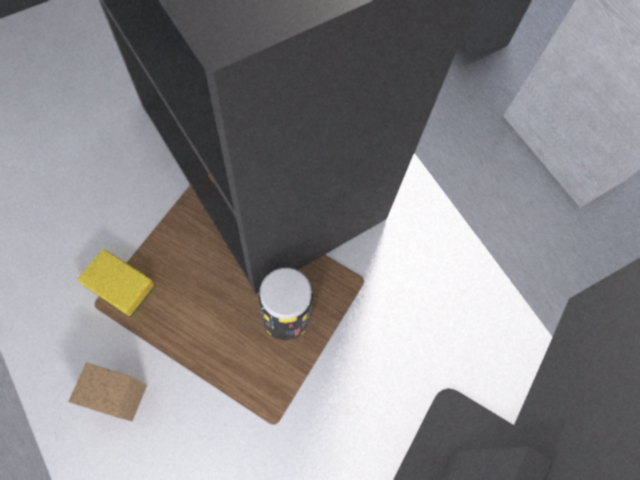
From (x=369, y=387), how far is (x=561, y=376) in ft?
0.95

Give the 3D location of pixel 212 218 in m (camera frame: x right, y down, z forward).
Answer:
(-0.177, -0.035, 0.891)

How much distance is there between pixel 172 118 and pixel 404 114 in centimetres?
50.7

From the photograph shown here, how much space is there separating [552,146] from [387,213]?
132.8cm

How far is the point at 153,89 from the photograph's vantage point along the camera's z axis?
0.94 meters

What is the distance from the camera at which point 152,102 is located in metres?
0.97

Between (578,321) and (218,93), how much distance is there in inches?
20.77

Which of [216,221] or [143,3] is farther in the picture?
[216,221]

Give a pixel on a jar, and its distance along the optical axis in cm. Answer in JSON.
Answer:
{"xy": [285, 303], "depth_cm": 71.4}

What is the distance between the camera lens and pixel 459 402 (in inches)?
31.91

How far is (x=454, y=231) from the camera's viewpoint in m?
0.93

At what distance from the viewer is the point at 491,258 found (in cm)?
91.3

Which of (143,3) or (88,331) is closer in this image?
(143,3)

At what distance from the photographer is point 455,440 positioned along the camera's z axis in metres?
0.79

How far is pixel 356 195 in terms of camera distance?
2.431 feet

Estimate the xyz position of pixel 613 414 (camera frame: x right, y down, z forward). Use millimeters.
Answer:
(256, 152, 472)

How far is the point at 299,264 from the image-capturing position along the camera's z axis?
2.828ft

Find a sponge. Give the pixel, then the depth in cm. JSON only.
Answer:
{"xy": [116, 282], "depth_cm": 82.6}

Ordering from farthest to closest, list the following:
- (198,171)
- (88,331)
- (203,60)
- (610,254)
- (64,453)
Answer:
1. (610,254)
2. (198,171)
3. (88,331)
4. (64,453)
5. (203,60)
